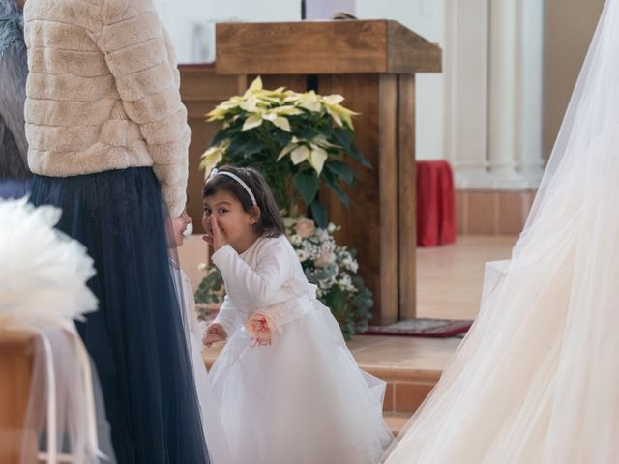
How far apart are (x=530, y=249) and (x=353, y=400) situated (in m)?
0.94

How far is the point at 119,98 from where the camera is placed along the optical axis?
4199mm

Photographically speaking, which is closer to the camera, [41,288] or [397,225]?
[41,288]

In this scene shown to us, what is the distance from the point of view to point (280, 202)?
22.5 feet

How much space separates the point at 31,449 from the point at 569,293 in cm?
234

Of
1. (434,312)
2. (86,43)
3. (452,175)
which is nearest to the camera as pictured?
(86,43)

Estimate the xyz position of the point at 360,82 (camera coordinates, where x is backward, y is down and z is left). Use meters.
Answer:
(-7.34, -0.62, -0.21)

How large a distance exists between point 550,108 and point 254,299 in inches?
410

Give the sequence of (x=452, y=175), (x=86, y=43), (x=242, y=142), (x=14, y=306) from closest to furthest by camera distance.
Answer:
1. (x=14, y=306)
2. (x=86, y=43)
3. (x=242, y=142)
4. (x=452, y=175)

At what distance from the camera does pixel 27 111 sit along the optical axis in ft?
13.9

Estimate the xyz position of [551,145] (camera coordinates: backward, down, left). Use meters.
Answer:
(-15.19, -0.74, -2.07)

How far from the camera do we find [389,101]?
292 inches

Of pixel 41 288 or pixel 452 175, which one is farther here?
pixel 452 175

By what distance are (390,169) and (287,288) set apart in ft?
7.52

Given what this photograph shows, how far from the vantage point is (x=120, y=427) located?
4.06m

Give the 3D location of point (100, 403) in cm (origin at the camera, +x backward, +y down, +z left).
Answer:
(-251, 24, 29)

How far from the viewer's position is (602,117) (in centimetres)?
436

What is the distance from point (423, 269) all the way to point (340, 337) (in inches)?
226

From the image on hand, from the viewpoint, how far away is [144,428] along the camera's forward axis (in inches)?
160

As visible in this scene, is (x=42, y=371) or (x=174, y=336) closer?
(x=42, y=371)

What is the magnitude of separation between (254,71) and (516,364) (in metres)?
3.35

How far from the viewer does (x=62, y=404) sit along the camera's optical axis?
2.31 m

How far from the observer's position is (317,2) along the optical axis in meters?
9.53
